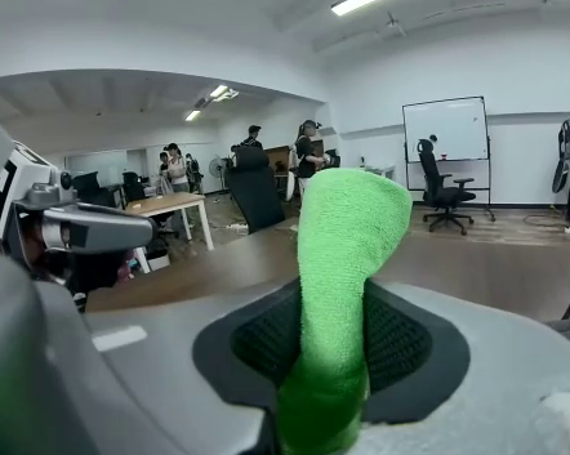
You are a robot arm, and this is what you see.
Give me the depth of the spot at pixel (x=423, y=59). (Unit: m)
1.678 m
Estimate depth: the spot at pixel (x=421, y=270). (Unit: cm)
36.3 cm
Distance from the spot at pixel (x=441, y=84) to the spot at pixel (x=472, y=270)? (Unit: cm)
308.6 cm
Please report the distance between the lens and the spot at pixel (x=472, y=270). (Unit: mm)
296 mm
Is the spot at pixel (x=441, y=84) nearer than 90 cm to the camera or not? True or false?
false
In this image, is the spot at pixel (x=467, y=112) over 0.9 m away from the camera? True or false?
true
